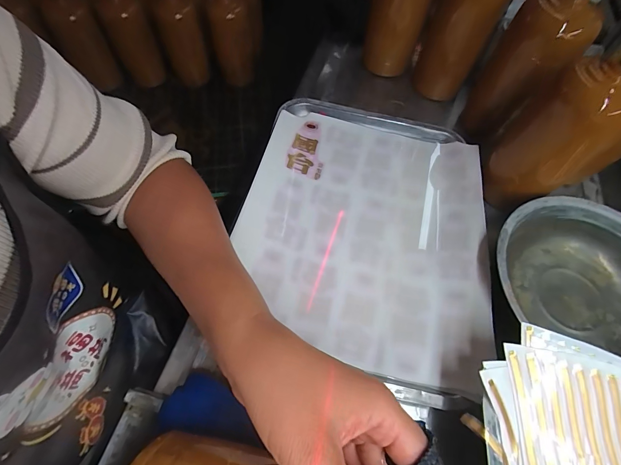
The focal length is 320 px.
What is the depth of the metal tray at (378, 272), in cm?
37.1
